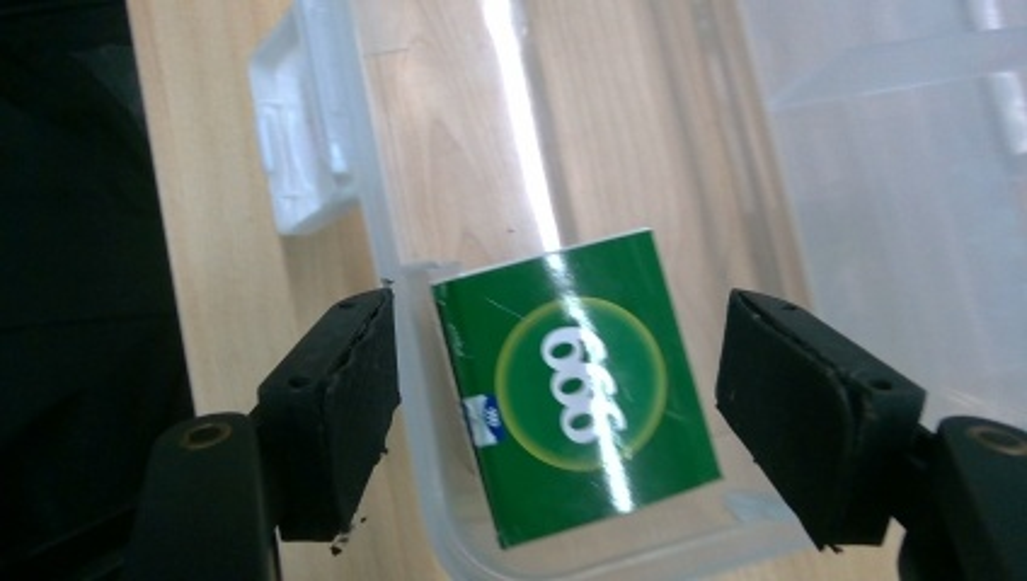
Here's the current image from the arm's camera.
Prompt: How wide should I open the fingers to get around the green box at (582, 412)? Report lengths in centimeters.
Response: 7.3

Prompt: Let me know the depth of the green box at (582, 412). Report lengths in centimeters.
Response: 16.5

